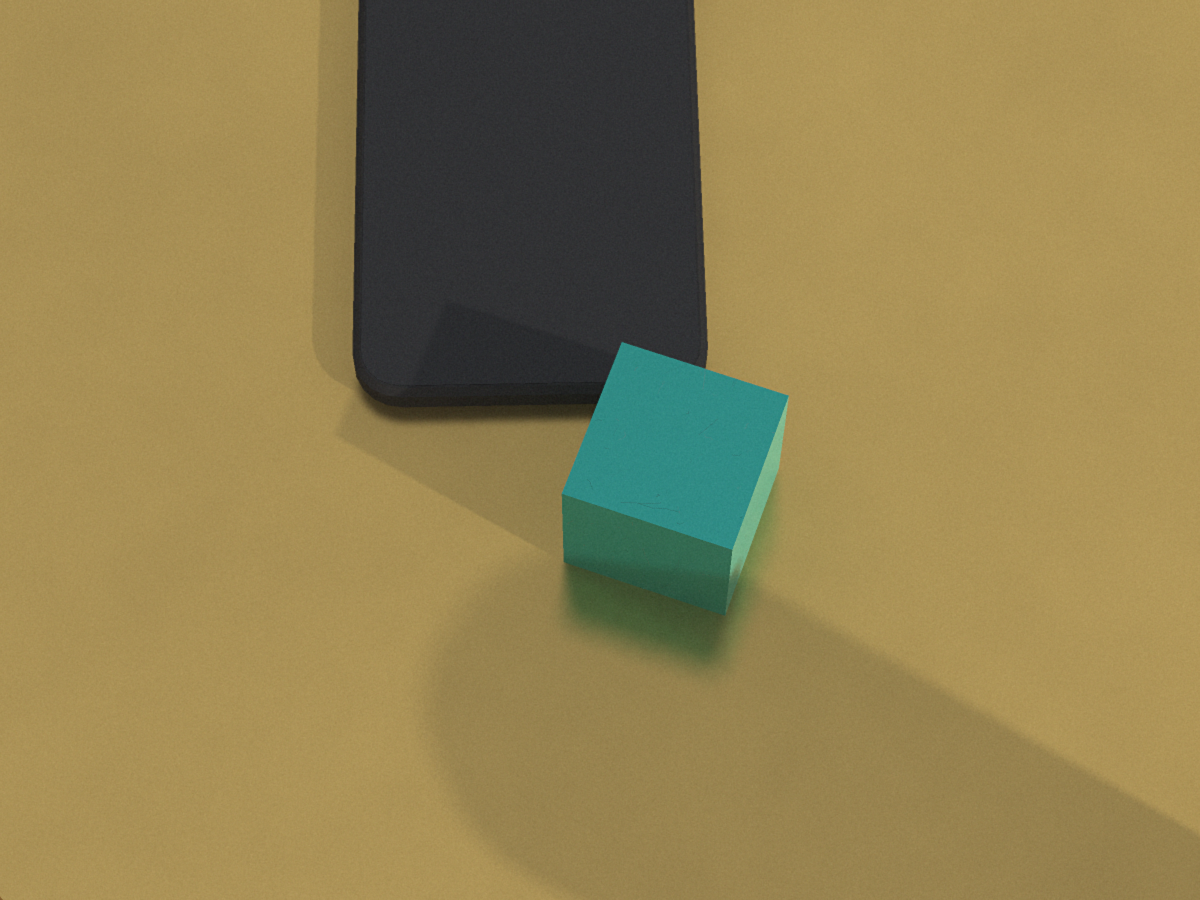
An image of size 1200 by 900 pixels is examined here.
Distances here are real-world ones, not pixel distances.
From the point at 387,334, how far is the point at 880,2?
0.470 feet

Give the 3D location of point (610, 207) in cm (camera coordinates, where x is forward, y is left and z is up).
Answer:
(63.0, -0.2, 5.3)

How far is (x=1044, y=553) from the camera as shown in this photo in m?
0.60

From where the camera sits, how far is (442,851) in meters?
0.58

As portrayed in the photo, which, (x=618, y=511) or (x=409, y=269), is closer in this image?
(x=618, y=511)

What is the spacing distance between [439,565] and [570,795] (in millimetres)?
58

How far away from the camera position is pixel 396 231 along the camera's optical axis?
24.70 inches

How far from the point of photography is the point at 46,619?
598 millimetres

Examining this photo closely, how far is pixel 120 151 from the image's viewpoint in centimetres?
64.5

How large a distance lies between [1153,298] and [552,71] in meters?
0.14

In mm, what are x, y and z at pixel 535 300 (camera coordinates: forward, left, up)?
(620, 14, 32)

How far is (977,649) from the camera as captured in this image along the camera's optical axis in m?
0.60

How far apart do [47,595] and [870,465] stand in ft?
0.58

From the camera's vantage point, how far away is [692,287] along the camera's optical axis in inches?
24.47

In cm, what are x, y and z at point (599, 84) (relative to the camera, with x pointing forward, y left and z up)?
(64.3, 0.0, 8.2)

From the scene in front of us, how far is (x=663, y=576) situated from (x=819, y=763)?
0.05 m

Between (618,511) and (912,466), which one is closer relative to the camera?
(618,511)

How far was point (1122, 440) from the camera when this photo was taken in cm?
61.6

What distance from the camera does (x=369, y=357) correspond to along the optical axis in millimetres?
615

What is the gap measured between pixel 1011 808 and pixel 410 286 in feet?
0.56

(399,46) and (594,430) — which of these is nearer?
(594,430)
